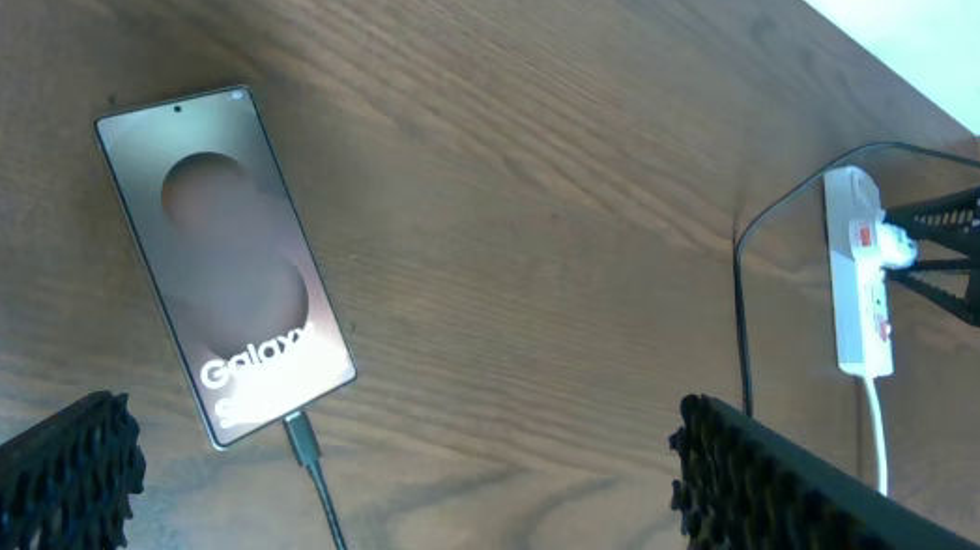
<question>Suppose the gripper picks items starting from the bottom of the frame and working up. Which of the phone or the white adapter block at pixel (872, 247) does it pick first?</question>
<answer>the white adapter block</answer>
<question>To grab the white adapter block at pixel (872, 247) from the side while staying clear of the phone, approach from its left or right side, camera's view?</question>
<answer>right</answer>
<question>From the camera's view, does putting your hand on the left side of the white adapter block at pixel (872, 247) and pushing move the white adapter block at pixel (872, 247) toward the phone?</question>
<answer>no</answer>
